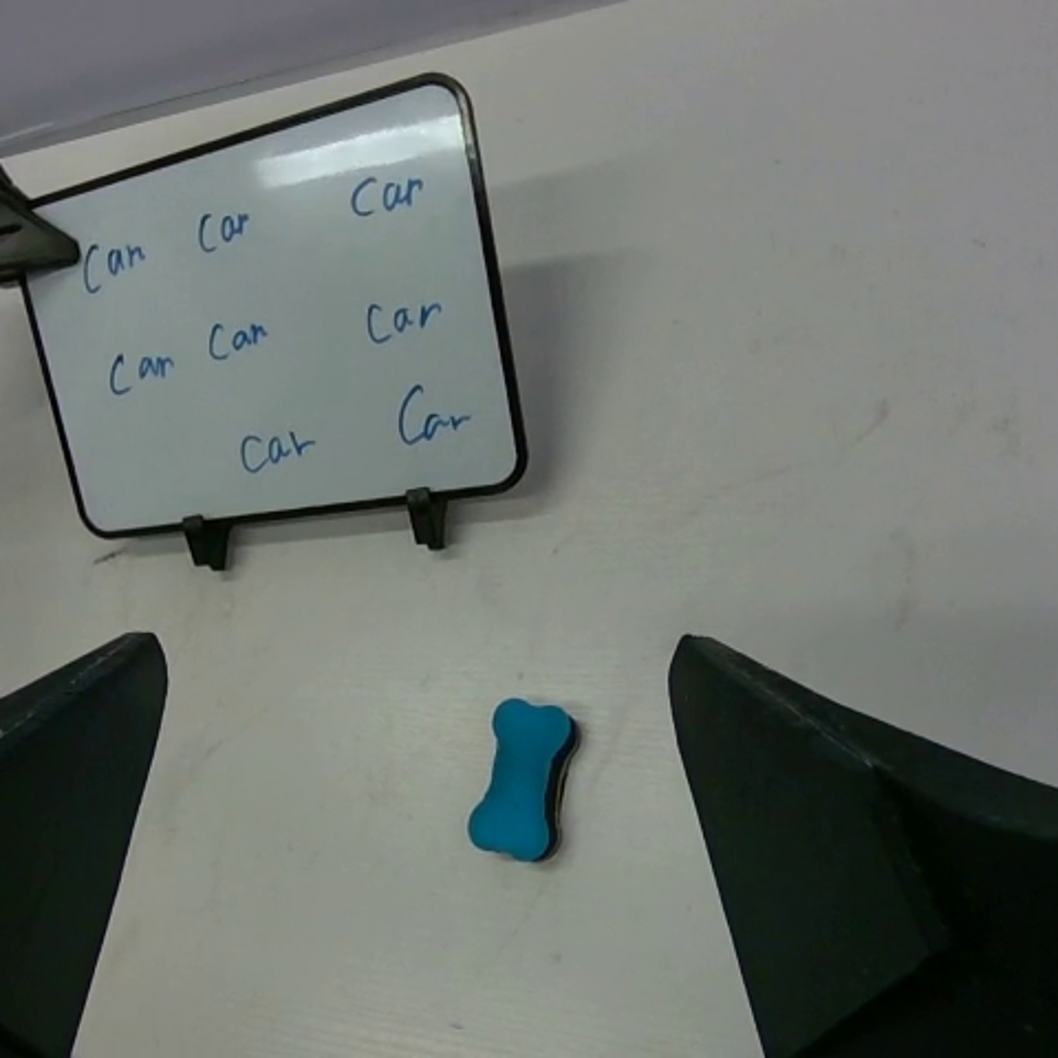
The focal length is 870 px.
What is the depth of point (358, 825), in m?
0.446
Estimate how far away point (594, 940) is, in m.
0.387
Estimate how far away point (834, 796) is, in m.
0.088
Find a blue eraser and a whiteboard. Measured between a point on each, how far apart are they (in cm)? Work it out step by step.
Blue eraser: at (536, 737), depth ≈ 41.0 cm
Whiteboard: at (272, 340), depth ≈ 48.2 cm
Gap across the image ≈ 24.5 cm
Depth gap = 48.2 − 41.0 = 7.2 cm
Total distance = √(gap across the image² + depth gap²) = √(24.5² + 7.2²) = 25.5 cm
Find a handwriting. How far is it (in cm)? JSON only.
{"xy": [433, 424], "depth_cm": 46.7}
